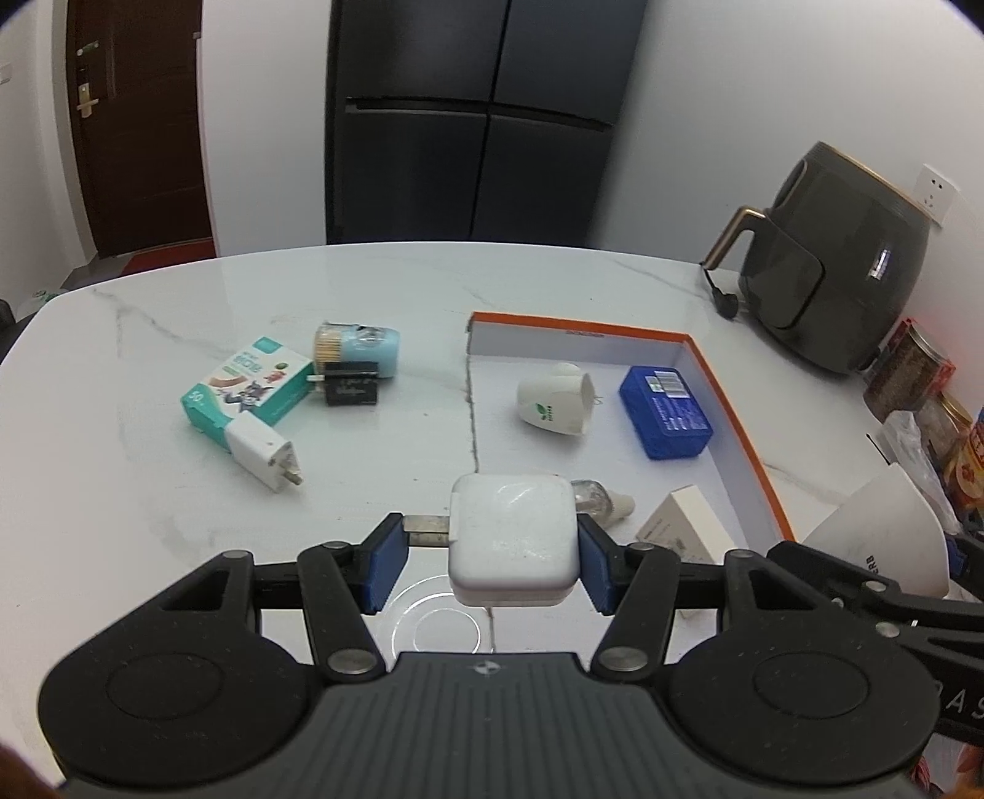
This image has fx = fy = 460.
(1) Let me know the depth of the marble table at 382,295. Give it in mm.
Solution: 494 mm
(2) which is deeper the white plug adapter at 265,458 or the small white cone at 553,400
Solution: the small white cone
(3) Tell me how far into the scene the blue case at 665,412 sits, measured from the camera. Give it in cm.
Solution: 37.7 cm
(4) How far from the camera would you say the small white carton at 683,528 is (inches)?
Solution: 10.9 in
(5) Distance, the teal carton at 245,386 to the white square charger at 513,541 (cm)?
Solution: 29.3 cm
